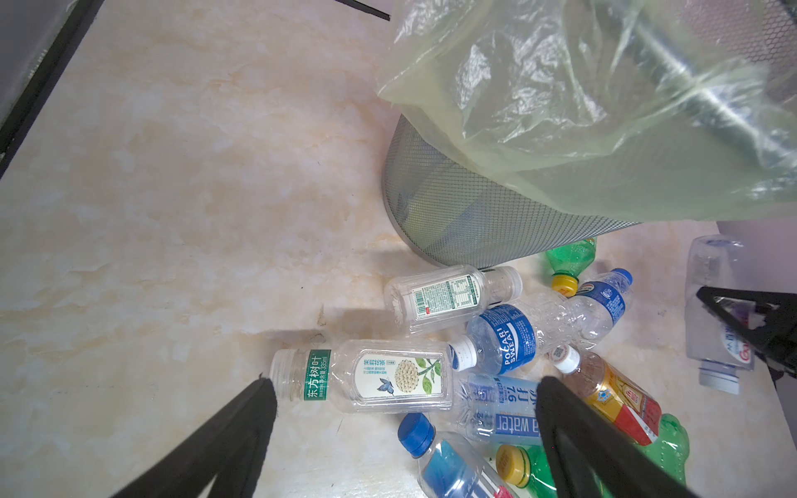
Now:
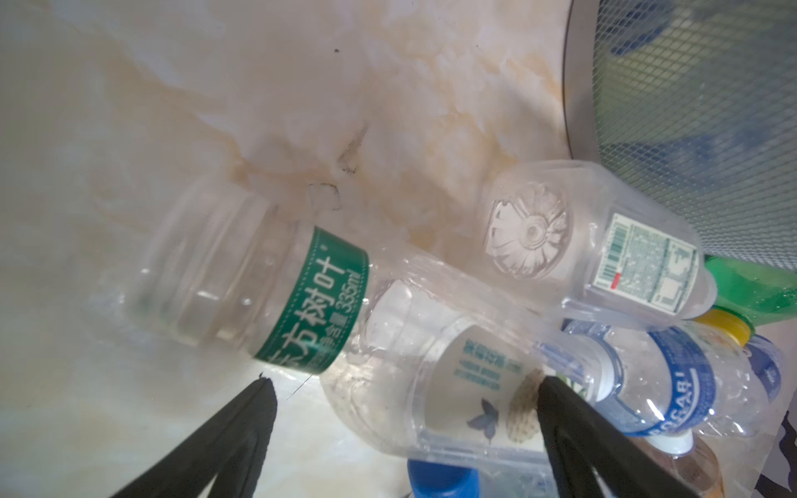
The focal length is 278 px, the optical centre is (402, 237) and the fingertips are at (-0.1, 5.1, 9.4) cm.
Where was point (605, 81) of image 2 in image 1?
[407, 229]
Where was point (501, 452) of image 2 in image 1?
[400, 398]
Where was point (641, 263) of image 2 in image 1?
[436, 298]
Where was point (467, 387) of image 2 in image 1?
[371, 376]
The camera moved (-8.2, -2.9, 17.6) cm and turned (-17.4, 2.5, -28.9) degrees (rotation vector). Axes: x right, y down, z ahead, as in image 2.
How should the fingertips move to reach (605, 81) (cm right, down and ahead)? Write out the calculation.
Same point in image 1: (407, 229)
Lens distortion: small
Without the rotation = (407, 229) rotated by (17.4, -2.5, 28.9) degrees = (420, 145)
Parallax in x = 420 - 605 = -185 px
Pixels from centre = 420 - 402 = 18 px
Depth = (focal length * move right - pixels from centre * move ahead) / parallax = (278 * (-8.2) - 18 * 17.6) / (-185) = (-2279.6 - 316.8) / (-185) = -2596.4 / (-185) = 14.0 cm
Right of the camera ≈ 10.2 cm
Down from the camera ≈ -7.3 cm
Offset = (right, down, depth) - fingertips = (10.2, -7.3, 14.0) - (-0.1, 5.1, 9.4) = (10.3, -12.4, 4.6) cm
Between the fingers? no
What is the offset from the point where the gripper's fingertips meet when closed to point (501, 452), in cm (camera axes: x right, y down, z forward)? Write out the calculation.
Same point in image 1: (400, 398)
Lens distortion: small
Without the rotation = (400, 398) rotated by (17.4, -2.5, 28.9) degrees = (339, 282)
Parallax in y = 282 - 452 = -170 px
Pixels from centre = 282 - 237 = 45 px
Depth = (focal length * move down - pixels from centre * move ahead) / parallax = (278 * (-2.9) - 45 * 17.6) / (-170) = (-806.2 - 792) / (-170) = -1598.2 / (-170) = 9.4 cm
Right of the camera ≈ 3.3 cm
Down from the camera ≈ 6.8 cm
Offset = (right, down, depth) - fingertips = (3.3, 6.8, 9.4) - (-0.1, 5.1, 9.4) = (3.4, 1.7, 0.0) cm
Between the fingers? maybe
